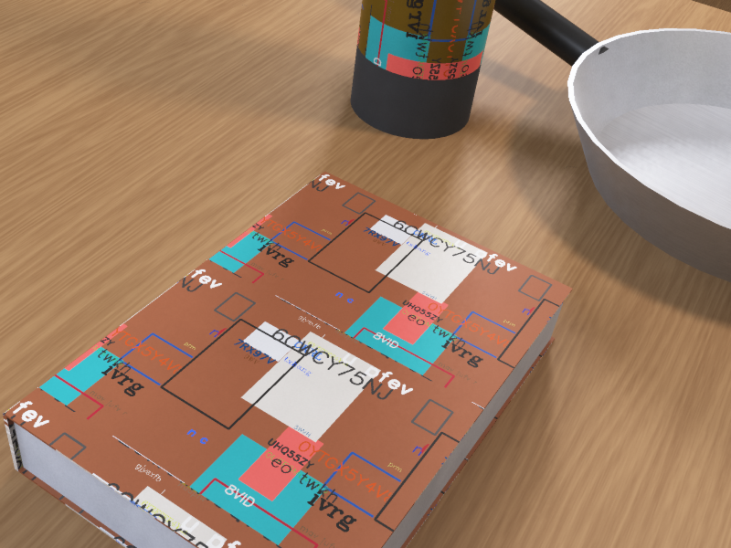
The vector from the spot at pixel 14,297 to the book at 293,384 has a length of 147 millimeters.
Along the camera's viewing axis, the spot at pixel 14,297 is 404 millimeters out.
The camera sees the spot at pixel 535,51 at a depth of 649 millimeters.
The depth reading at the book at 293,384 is 341 millimeters.
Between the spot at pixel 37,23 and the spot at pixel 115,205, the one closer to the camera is the spot at pixel 115,205.
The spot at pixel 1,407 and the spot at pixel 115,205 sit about 137 millimeters from each other.
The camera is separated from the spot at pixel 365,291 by 385 millimeters.
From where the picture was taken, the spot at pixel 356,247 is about 406 millimeters away.
